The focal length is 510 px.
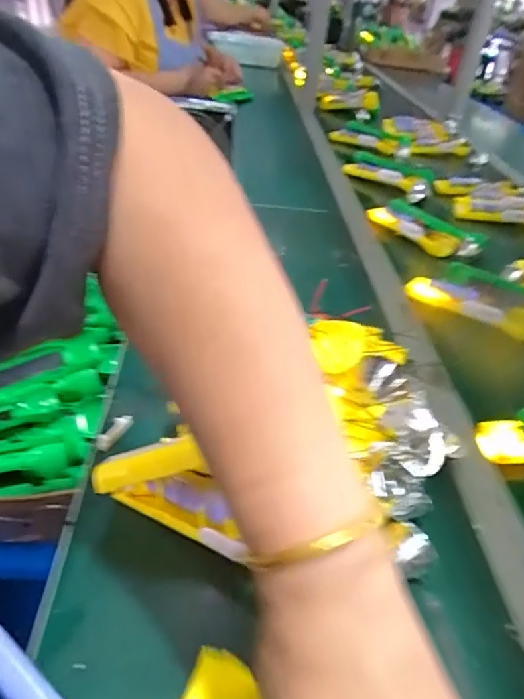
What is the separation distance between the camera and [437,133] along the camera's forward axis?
1.34 meters

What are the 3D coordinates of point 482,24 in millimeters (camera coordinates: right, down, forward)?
(624, -921, 1456)

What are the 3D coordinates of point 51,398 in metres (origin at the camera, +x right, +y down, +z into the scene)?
(-0.241, 0.057, 0.589)

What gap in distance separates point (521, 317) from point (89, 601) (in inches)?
21.84

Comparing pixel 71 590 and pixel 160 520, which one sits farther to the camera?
pixel 160 520

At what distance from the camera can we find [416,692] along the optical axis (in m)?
0.20

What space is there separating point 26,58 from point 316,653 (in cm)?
22.8

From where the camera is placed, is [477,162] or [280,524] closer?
[280,524]

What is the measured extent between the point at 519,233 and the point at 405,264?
252 mm

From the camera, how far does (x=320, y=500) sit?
0.632 ft

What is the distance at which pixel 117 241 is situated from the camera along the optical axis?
18.2 centimetres

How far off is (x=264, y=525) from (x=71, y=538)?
214 millimetres

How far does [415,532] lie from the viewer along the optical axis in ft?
1.12

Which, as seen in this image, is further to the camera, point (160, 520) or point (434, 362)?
point (434, 362)

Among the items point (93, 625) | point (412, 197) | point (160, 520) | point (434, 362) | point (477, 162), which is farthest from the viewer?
point (477, 162)

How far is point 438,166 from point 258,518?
134.6cm

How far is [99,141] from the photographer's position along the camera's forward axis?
166 millimetres

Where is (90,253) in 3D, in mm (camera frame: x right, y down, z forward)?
(-59, -33, 176)

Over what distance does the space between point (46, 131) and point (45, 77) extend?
0.02 meters

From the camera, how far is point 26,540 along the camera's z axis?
0.56 metres

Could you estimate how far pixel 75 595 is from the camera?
12.83 inches

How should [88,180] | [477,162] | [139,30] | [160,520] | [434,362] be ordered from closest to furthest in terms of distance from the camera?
[88,180] → [160,520] → [434,362] → [477,162] → [139,30]

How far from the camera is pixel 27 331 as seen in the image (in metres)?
0.19
